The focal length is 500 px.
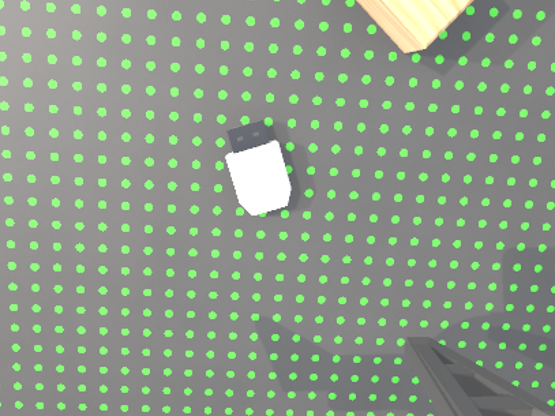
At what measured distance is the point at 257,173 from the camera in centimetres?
18.7

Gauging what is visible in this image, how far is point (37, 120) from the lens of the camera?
0.601 feet

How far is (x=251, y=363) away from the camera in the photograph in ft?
0.70

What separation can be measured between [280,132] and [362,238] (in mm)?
55

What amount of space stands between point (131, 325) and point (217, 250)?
0.160 ft

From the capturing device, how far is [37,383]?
0.683ft

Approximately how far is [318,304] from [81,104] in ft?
0.41

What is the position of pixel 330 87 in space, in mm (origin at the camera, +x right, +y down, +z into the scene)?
(20, -46, 190)

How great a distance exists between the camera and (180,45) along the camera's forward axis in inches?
7.15

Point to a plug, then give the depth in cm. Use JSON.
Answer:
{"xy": [257, 169], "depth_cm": 18.7}

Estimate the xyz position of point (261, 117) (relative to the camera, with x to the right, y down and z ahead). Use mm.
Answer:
(-6, -35, 190)

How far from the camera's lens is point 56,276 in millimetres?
198

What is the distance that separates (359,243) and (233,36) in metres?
0.10

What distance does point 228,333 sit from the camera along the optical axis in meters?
0.21

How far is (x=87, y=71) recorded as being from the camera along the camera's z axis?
18.1cm
